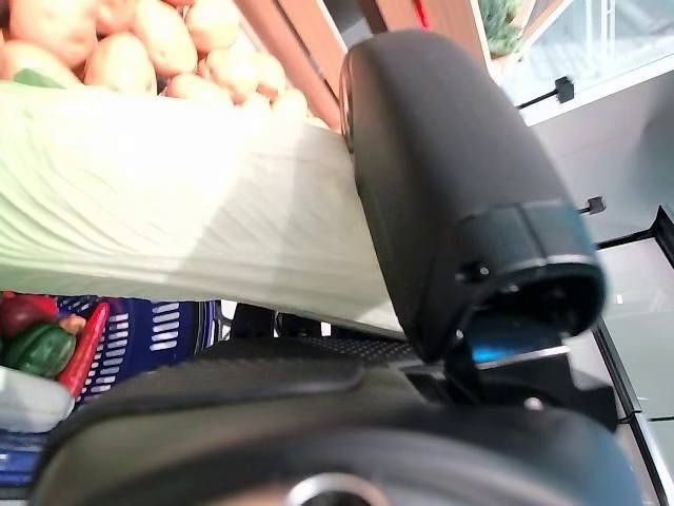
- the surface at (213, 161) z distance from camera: 4.2 inches
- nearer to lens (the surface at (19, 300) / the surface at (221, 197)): the surface at (221, 197)
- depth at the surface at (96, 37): 11.7 inches
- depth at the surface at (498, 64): 18.8 inches
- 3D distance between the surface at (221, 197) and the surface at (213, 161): 0.5 inches
